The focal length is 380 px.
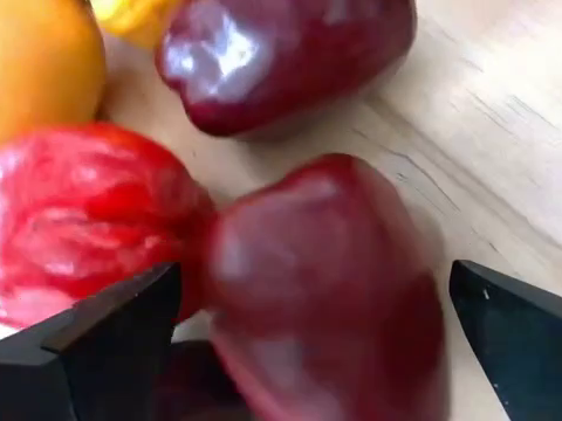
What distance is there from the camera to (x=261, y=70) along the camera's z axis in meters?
0.104

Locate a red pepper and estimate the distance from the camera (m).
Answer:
(62, 222), 0.101 m

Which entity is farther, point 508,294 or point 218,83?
point 218,83

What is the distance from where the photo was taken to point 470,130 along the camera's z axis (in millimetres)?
129

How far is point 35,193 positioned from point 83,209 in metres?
0.014

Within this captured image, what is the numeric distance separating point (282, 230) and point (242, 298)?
1.9 cm

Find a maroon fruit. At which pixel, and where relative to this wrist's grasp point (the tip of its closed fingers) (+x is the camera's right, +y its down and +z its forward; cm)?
(319,294), offset (-0.3, -0.1, -2.2)

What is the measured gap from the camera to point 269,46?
101mm

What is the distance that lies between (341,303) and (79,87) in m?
0.125

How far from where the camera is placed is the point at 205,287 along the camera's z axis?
0.104 metres

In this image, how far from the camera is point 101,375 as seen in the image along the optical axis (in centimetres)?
6.9

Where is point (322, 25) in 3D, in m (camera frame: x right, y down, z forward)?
(0.011, -0.048, 0.098)

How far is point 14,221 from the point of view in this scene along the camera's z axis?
0.102 meters

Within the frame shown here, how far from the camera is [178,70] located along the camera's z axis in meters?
0.116

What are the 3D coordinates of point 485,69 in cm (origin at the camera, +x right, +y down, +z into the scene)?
(7.1, -4.9, 13.1)

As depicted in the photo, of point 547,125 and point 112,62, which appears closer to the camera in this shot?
point 547,125

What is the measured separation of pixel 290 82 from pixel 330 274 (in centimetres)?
5.4

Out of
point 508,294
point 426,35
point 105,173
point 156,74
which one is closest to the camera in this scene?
point 508,294

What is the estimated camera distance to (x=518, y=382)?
80 millimetres
